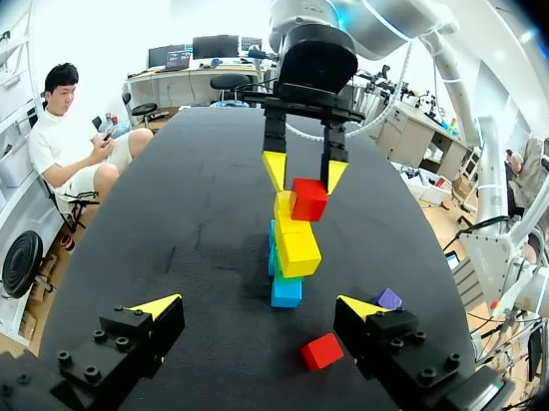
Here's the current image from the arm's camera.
<question>With the gripper camera view in mind, would the red cube at 309,198 be narrower than 2.9 inches? Return JSON.</question>
<answer>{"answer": true}</answer>
<question>Taking the purple cube at 386,299 as the starting point, is the red cube at 309,198 up or down in the frame? Return JSON.</question>
<answer>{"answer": "up"}</answer>
